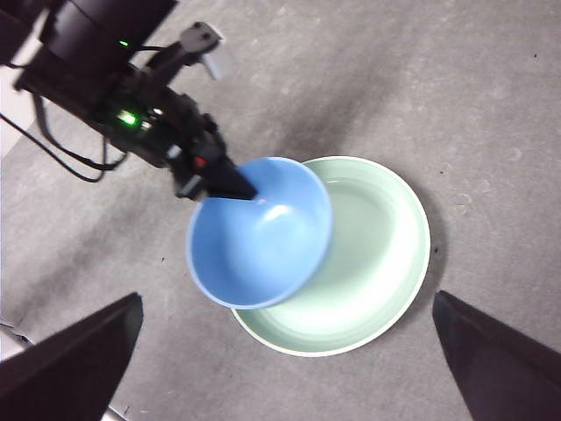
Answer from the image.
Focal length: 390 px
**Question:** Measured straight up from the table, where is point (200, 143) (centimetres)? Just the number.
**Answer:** 13.6

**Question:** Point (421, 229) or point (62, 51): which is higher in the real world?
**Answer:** point (62, 51)

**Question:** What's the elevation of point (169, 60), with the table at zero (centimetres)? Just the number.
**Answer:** 19.9

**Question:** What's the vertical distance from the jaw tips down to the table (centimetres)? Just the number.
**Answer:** 23.0

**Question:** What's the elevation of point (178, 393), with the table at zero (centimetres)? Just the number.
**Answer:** 0.0

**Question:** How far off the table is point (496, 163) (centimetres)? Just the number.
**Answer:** 0.0

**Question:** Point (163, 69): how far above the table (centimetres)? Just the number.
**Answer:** 19.7

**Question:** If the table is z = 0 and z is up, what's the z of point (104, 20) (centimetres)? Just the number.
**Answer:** 24.2

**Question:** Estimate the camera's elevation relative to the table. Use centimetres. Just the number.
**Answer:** 34.3

